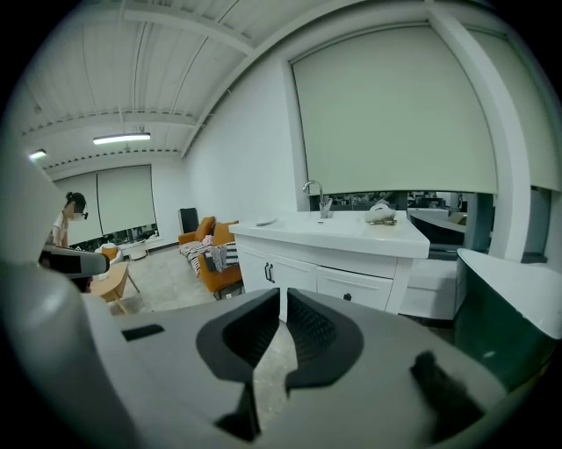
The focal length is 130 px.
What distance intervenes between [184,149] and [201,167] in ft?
4.802

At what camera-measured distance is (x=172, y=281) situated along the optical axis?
60.74 inches

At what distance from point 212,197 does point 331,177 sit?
2091 millimetres

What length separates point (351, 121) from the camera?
0.829 m

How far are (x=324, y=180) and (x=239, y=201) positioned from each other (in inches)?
43.19

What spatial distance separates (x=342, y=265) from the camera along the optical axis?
46.7 cm

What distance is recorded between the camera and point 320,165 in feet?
3.575

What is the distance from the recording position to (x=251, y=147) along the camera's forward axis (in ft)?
4.423

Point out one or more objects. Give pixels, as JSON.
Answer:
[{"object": "person", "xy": [69, 220]}]

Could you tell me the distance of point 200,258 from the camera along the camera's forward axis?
105.9 centimetres

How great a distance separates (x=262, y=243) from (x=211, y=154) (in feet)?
7.380

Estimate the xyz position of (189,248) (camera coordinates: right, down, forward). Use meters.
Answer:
(-1.476, 0.380, 1.787)

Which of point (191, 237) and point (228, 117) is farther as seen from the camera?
point (191, 237)

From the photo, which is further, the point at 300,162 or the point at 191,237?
the point at 191,237

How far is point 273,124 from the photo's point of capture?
3.603 feet

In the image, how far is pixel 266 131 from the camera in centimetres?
116.9

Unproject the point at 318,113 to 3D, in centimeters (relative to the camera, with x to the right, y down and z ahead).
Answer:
(30.5, -100.0, 97.4)

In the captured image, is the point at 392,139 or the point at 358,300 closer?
the point at 358,300
